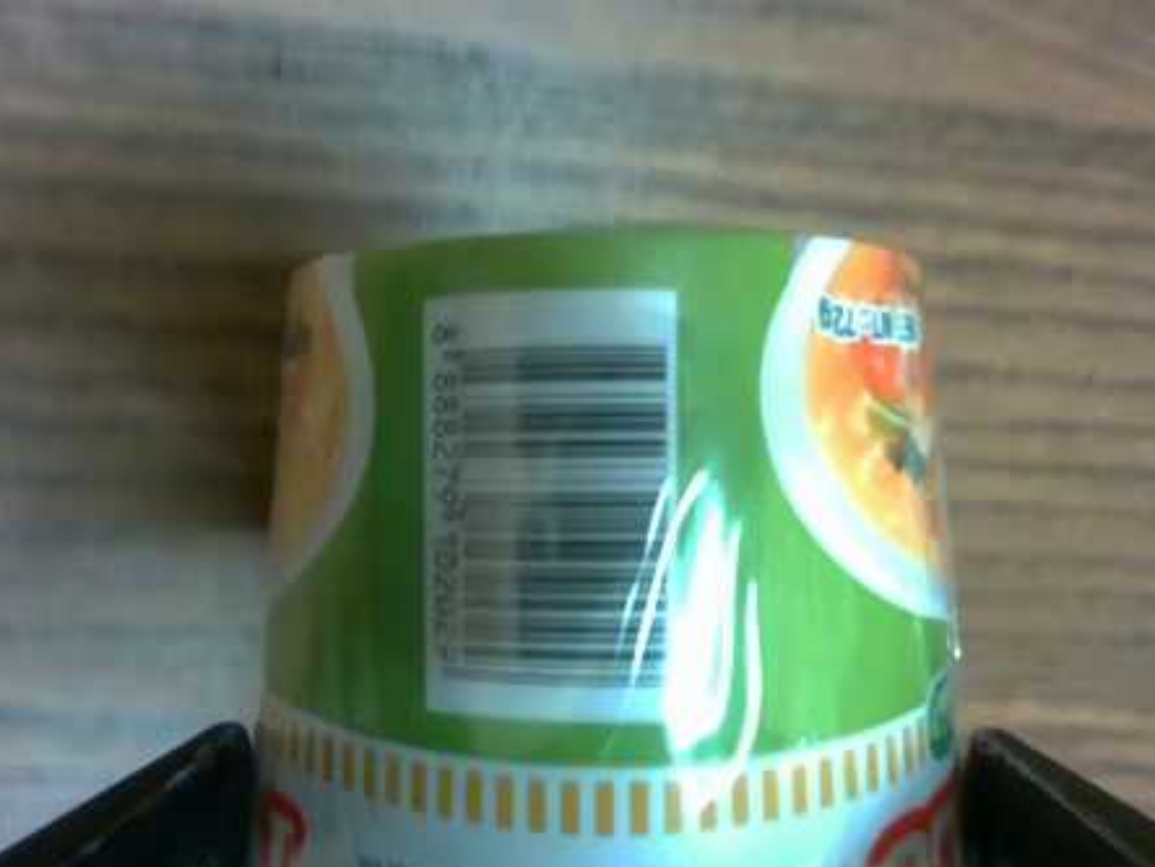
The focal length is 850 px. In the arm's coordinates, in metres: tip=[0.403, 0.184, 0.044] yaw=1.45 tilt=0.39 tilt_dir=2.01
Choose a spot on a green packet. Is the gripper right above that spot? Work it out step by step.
Green packet: at (617, 652)
Going straight down, the gripper lands at: (511, 612)
Error right in the picture: about -0.007 m, after correcting for the viewing angle (in raw pixels, the point is right of the landing spot)
Error up in the picture: about 0.028 m, after correcting for the viewing angle (in raw pixels, the point is below the landing spot)
Picture right, in the arm's axes = (cos(yaw), sin(yaw)) = (cos(1.45), sin(1.45)) = (0.121, 0.993)
Picture up, in the arm's axes = (-sin(yaw), cos(yaw)) = (-0.993, 0.121)
Move = error right * picture right + error up * picture up = -0.007 * (0.121, 0.993) + 0.028 * (-0.993, 0.121) = (-0.029, -0.004) m
Goal = tip + move = (0.403, 0.184) + (-0.029, -0.004) = (0.374, 0.180) m
Distance to move = sqrt((-0.029)^2 + (-0.004)^2) = 0.029 m
Lined up (within 0.02 m)? 0.029 >= 0.02, so no
